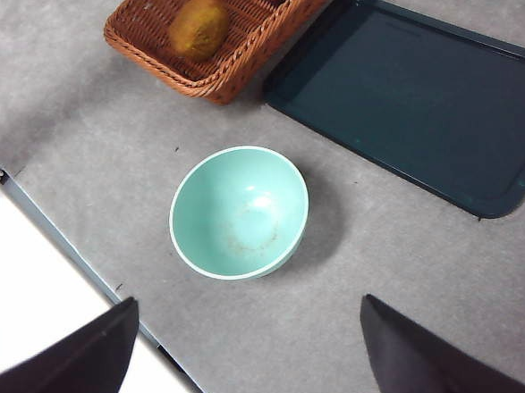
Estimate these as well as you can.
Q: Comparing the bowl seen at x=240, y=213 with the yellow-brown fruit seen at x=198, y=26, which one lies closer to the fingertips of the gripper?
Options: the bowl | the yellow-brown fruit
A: the bowl
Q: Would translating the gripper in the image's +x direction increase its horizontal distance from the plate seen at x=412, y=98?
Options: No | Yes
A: No
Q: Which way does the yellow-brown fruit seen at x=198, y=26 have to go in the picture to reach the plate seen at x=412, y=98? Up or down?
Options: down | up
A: down
